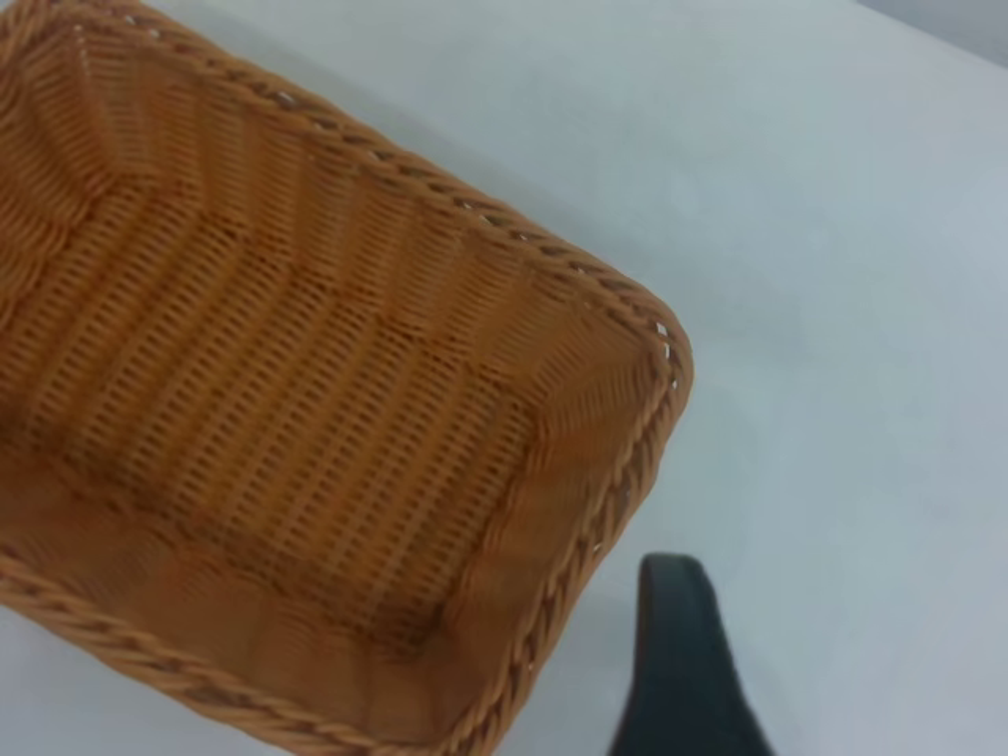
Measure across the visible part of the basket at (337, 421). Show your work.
Actual size ≈ 21.0 cm
Edges: (93, 653), (388, 142)
Apparent size = sqrt((388 - 93)^2 + (653 - 142)^2) = 590 px
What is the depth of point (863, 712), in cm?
41.9
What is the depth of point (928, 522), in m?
0.45
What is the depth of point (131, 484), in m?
0.40
